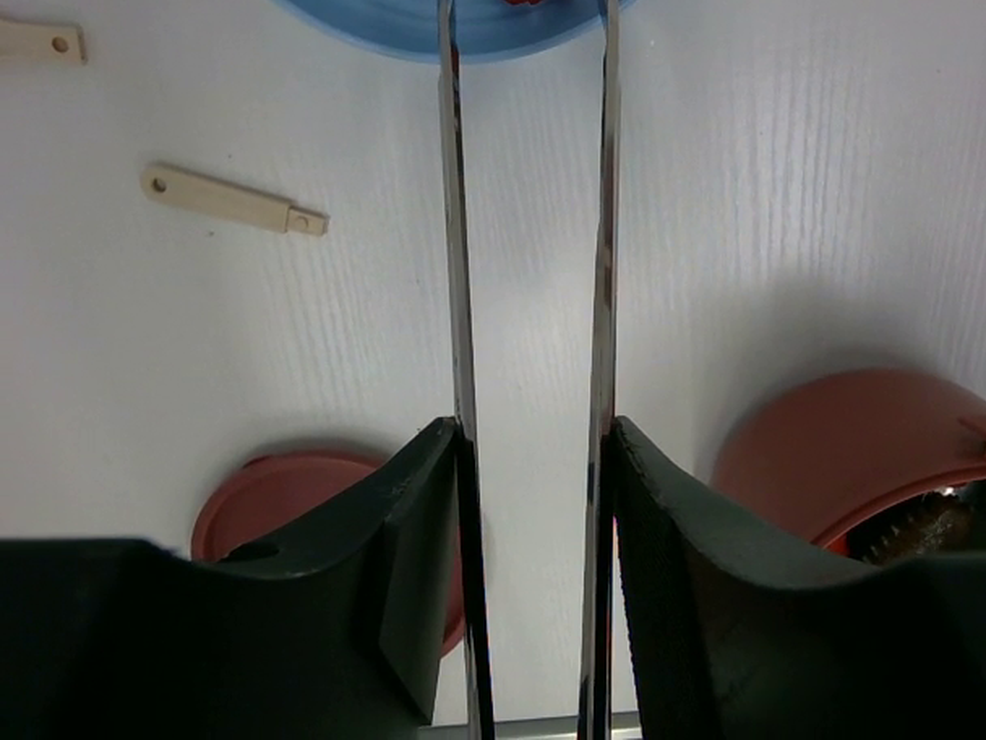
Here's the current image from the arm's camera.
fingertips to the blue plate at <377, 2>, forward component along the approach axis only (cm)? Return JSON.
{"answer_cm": 15.2}
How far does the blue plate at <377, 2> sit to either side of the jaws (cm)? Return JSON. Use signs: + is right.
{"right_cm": -5.5}
